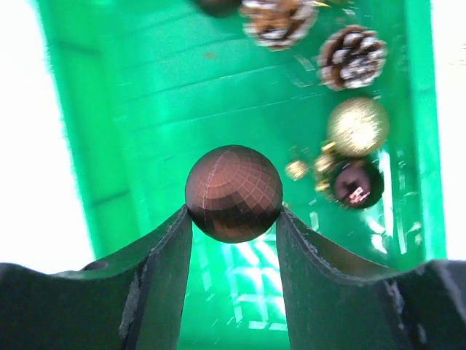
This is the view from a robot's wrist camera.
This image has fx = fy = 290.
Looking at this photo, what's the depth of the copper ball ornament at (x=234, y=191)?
12.2 centimetres

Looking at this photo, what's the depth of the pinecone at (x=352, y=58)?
16.8 centimetres

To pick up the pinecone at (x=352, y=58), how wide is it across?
3.8 centimetres

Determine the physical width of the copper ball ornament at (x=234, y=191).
4.4 centimetres

